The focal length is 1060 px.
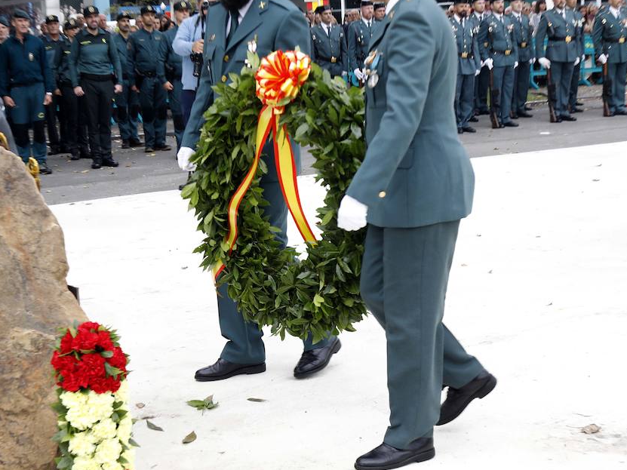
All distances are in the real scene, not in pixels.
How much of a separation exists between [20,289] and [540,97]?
19.1 metres

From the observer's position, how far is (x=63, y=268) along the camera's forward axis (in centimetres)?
439

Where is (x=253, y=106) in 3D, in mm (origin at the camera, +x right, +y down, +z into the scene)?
(-268, -578, 4778)

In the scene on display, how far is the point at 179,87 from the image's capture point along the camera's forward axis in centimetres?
1616

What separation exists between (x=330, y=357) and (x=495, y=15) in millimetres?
12677

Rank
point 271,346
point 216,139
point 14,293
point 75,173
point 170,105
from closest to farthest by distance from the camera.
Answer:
point 14,293 → point 216,139 → point 271,346 → point 75,173 → point 170,105

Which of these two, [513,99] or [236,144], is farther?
[513,99]

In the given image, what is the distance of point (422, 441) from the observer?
4.14 metres

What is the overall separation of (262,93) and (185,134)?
1.07 metres

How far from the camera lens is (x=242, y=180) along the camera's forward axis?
16.2ft

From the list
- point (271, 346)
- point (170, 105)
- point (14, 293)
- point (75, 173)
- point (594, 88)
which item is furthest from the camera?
point (594, 88)

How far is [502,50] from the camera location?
16930 mm

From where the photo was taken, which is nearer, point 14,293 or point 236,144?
point 14,293

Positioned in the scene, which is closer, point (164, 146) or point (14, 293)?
point (14, 293)

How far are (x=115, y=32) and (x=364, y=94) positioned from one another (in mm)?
12758

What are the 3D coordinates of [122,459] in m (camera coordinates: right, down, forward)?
(-0.65, 0.77, 3.67)

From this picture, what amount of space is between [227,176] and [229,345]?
3.23ft

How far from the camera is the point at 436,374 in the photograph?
13.6ft

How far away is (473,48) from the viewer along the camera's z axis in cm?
1684

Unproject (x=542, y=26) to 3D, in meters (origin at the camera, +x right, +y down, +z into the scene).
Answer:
(3.72, -3.40, 17.26)

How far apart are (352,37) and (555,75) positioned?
3.52m

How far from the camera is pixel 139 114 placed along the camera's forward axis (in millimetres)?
16325

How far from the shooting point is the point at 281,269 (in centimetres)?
487
